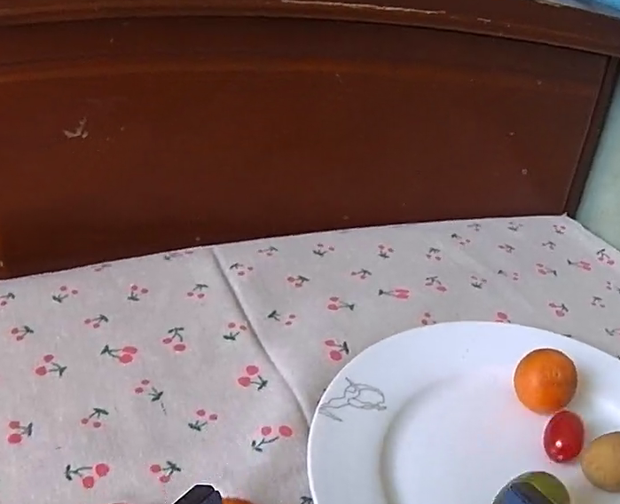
lens-to-point [144, 418] distance	276 mm
lens-to-point [570, 237] distance	470 mm
lens-to-point [424, 54] distance	400 mm
lens-to-point [120, 397] distance	285 mm
lens-to-point [90, 442] distance	260 mm
lens-to-point [171, 385] distance	295 mm
